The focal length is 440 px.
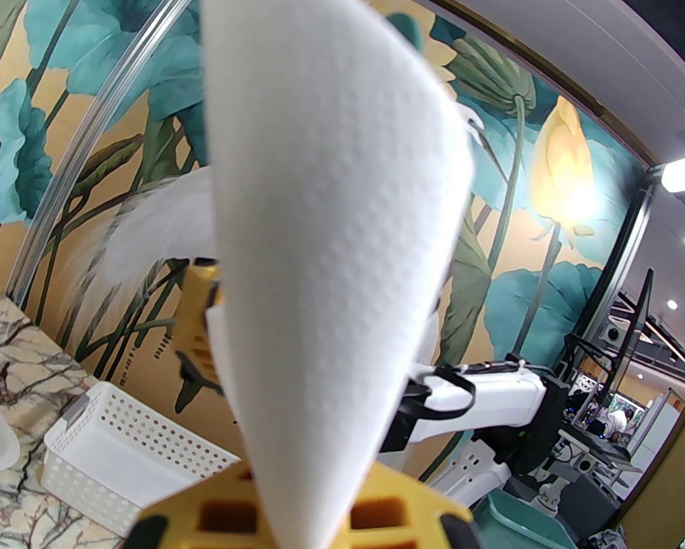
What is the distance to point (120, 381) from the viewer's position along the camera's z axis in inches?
29.60

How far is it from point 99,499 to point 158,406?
1.243 feet

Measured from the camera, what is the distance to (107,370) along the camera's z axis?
751mm

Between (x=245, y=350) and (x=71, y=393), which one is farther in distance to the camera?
(x=71, y=393)

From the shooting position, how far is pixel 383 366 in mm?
49

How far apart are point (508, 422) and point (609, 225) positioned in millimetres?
533

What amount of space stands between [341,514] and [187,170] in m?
0.76

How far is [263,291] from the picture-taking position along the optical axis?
0.153 feet

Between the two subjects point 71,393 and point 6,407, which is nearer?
point 6,407

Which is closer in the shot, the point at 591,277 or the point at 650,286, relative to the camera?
the point at 650,286

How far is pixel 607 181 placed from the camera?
72.8 cm

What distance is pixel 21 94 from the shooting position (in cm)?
49.0

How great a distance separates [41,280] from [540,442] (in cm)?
92.3

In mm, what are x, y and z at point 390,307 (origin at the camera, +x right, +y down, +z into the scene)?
(5, 4, 47)

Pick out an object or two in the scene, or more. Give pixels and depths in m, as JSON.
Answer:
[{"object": "white napkin", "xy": [326, 243], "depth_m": 0.045}]

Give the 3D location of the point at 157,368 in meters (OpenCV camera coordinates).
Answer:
(-0.342, 0.179, 0.751)

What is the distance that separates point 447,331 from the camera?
75.3 cm

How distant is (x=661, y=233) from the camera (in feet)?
8.88
